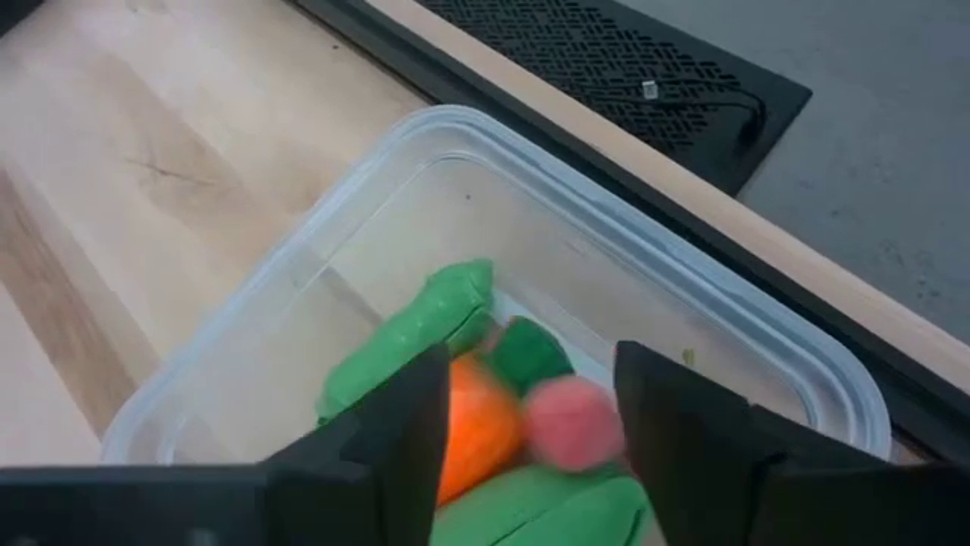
Query: Does aligning the hand with the green pea pod seen at column 446, row 316 involve moving right? Answer yes or no.
Result: no
Query: How far in front of the tool tip does the green pea pod seen at column 446, row 316 sit along the approach axis, ignoring sideways offset (cm)? Leave out the unit.
Result: 7.5
